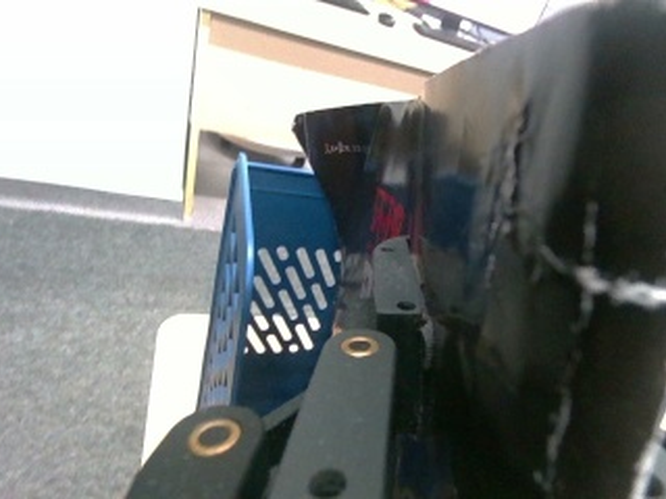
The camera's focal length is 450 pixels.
Camera-wise, the spot at (146, 364) or the spot at (117, 177), which is closer?
[a] the spot at (117, 177) [b] the spot at (146, 364)
[b]
Camera-wise, the spot at (321, 429) or the spot at (28, 192), which is closer?
[a] the spot at (321, 429) [b] the spot at (28, 192)
[a]
Camera-wise, the spot at (38, 292) or the spot at (219, 161), which is closer?
[a] the spot at (219, 161) [b] the spot at (38, 292)
[b]
Give an estimate of the distance between the spot at (117, 177) and the spot at (75, 277).
[a] 1.3 feet [b] 0.8 feet
[a]
I'm wondering how far the spot at (38, 292) is from the spot at (28, 192).
[a] 1.4 feet [b] 2.3 feet
[a]
I'd like the distance from the camera to the spot at (75, 277).
[a] 9.3 feet [b] 4.3 feet
[b]
If you measured straight from the spot at (219, 161) to the spot at (321, 429) with a ruler, what would you get?
[a] 3.3 feet [b] 6.8 feet [c] 2.3 feet [d] 4.7 feet
[b]
